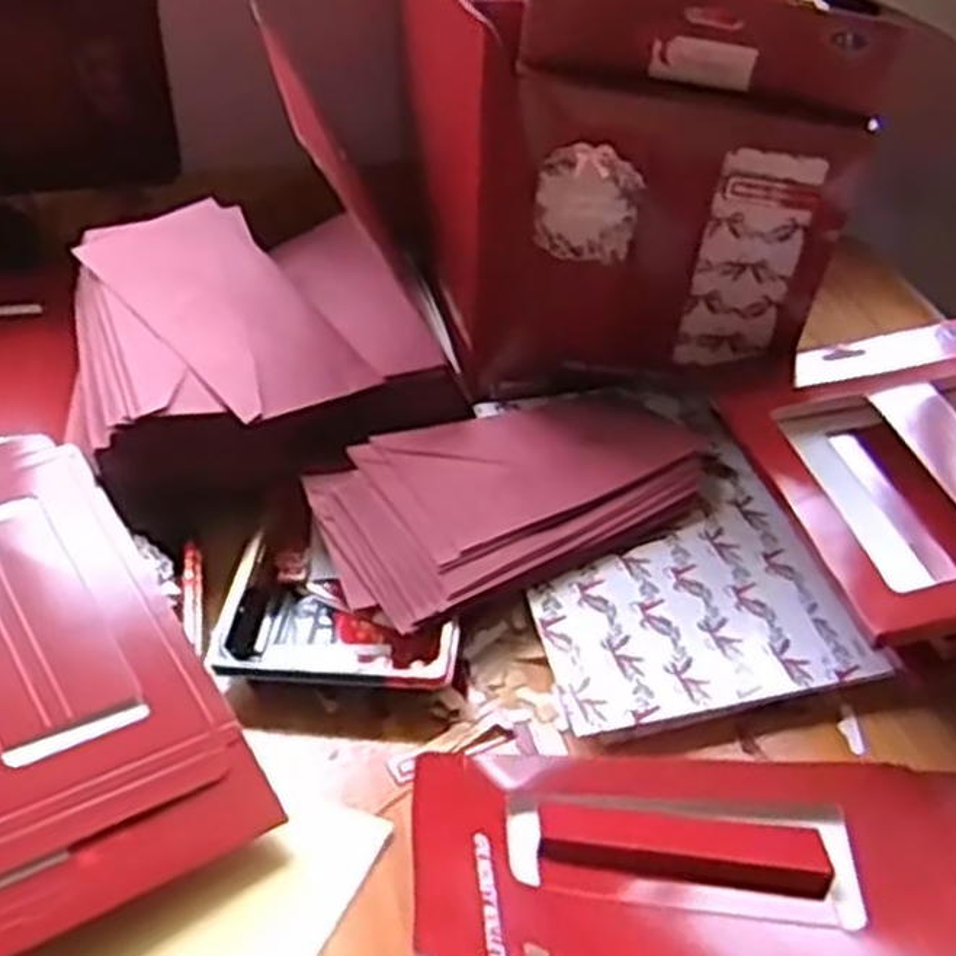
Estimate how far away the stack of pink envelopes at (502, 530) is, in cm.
61.6
